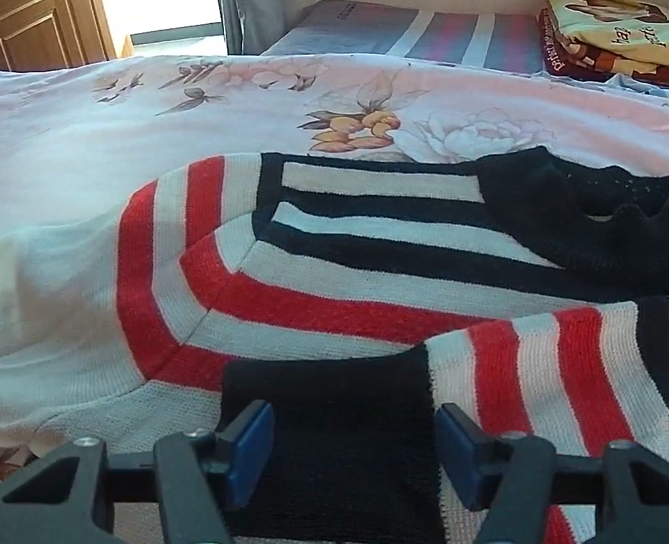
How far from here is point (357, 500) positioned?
0.14 metres

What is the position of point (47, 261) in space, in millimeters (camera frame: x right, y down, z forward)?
(-166, -8, 257)

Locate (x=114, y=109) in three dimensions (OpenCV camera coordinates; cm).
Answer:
(-20.5, -15.3, 42.1)

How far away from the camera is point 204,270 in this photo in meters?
0.23

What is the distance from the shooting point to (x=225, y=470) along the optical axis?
93 millimetres

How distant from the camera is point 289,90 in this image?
1.270ft

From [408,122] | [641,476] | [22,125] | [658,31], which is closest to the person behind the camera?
[641,476]

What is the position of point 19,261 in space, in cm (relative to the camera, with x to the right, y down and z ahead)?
(-19.5, -0.9, 26.7)

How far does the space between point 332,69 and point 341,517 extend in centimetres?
35.6

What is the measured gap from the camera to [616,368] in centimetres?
16.4

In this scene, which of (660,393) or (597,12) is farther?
(597,12)

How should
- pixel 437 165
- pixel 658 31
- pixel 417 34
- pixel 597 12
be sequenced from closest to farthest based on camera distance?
pixel 437 165 < pixel 658 31 < pixel 597 12 < pixel 417 34

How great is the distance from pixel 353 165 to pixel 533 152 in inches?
4.11

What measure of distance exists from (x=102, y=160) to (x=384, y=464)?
316mm

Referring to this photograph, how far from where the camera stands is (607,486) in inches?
2.79

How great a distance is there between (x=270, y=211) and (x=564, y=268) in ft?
0.48

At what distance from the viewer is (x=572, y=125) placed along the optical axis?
309mm

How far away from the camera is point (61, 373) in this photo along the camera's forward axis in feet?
0.64

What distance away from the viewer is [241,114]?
37.0 centimetres

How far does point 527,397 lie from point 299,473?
0.268ft

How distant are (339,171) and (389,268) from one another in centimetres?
7.9

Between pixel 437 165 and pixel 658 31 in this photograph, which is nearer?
pixel 437 165

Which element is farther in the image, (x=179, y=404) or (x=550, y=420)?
(x=179, y=404)
